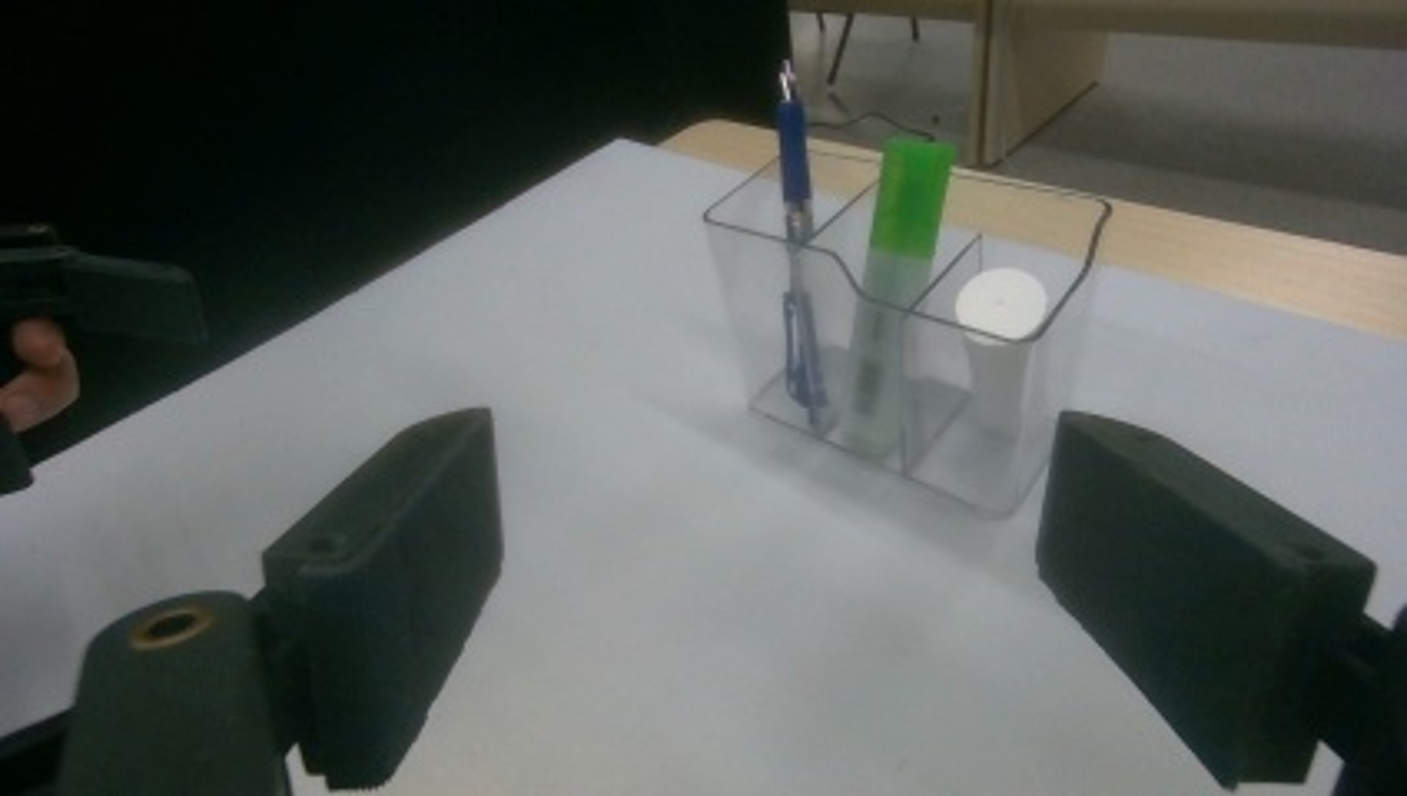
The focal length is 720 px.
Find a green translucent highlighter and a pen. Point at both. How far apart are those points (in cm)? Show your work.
Green translucent highlighter: at (917, 170), depth ≈ 25.0 cm
Pen: at (798, 316), depth ≈ 27.0 cm
Offset across the image ≈ 6.2 cm
Depth offset = 27.0 - 25.0 = 2.0 cm
Straight-line distance = sqrt(offset across the image^2 + depth offset^2) = sqrt(6.2^2 + 2.0^2) = 6.5 cm
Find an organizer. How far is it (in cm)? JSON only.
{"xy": [944, 369], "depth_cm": 23.6}
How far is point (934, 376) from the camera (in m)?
0.242
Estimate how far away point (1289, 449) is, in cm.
26.5
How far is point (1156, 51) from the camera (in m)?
2.040
